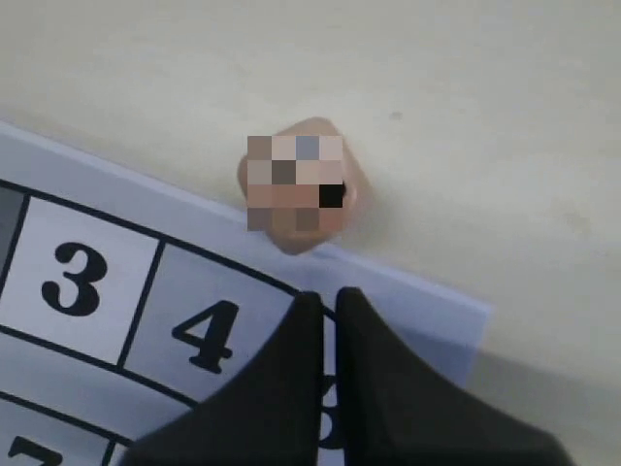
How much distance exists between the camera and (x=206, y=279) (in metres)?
0.149

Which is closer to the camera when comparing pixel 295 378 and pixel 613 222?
pixel 295 378

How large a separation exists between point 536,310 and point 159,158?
12.3cm

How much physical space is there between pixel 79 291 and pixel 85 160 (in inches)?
1.63

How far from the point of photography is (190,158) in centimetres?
14.9

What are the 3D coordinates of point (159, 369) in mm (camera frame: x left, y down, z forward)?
(47, 49, 151)

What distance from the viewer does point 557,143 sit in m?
0.142

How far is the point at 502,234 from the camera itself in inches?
5.64

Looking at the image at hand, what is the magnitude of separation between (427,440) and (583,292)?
4.35 inches

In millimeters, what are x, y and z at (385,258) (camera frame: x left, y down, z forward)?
(-23, 14, 145)

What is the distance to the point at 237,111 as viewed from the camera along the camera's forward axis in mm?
147

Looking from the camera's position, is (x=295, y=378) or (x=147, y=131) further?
(x=147, y=131)

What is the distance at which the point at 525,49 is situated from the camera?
0.465 ft

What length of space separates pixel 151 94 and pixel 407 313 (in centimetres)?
10.3

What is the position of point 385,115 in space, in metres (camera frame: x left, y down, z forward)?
(-0.023, -0.030, 0.145)

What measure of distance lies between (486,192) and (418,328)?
0.046 m

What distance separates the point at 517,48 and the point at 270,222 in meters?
0.090

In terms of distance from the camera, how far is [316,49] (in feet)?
0.477

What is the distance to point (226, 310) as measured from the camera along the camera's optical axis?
0.149 metres

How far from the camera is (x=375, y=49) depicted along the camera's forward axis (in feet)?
0.474
